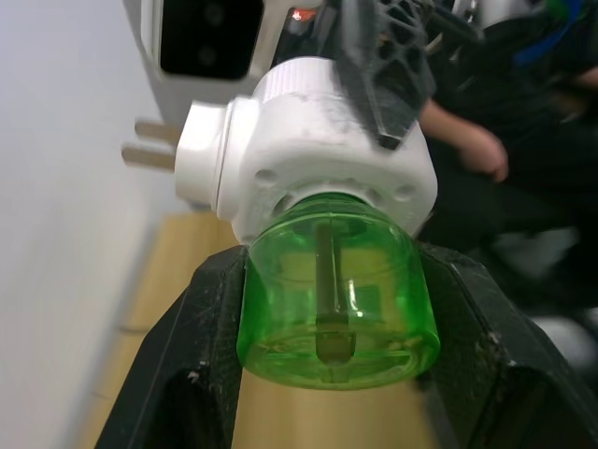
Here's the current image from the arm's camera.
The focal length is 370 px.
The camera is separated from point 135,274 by 444 millimeters.
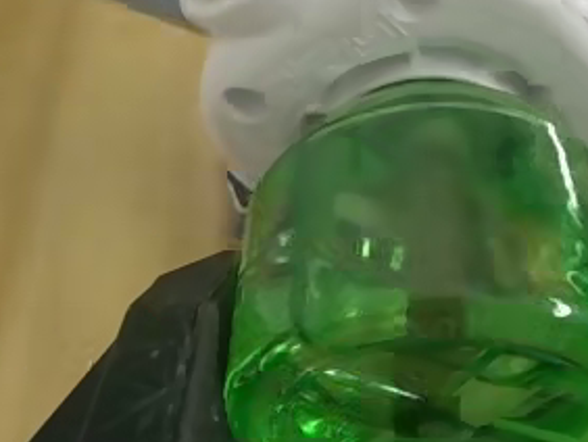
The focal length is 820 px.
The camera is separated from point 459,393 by 74 millimeters.
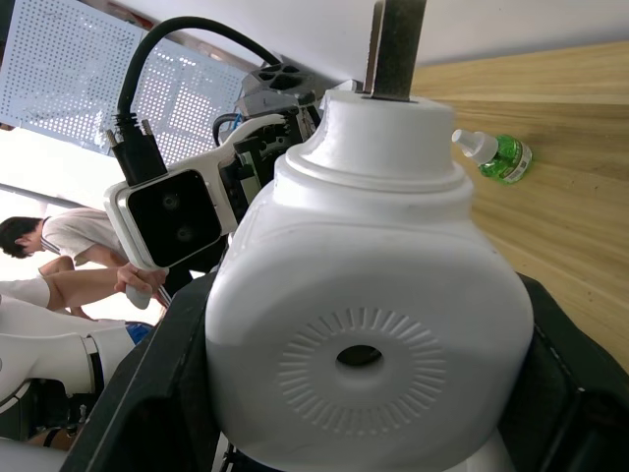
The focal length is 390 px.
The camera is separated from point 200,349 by 67 millimeters.
